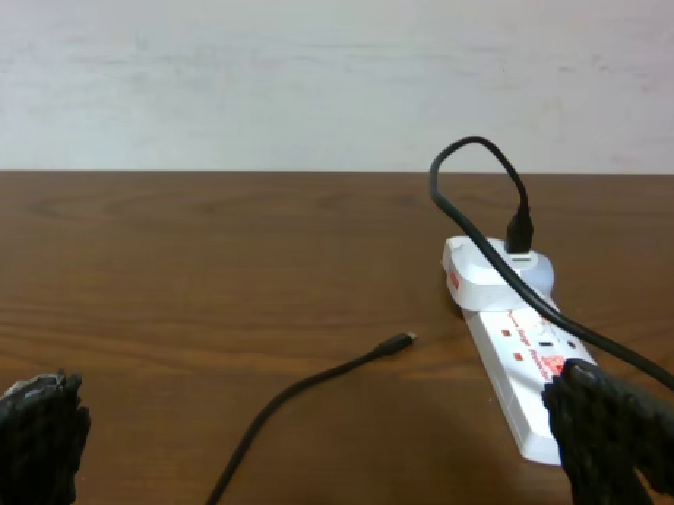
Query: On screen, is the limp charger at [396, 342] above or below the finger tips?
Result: above
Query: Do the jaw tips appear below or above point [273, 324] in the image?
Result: below
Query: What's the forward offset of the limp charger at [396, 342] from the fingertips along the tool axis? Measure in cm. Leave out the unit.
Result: 20.7
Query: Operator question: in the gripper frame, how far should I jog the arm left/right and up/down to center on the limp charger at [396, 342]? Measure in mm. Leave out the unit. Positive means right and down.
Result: 65, 136
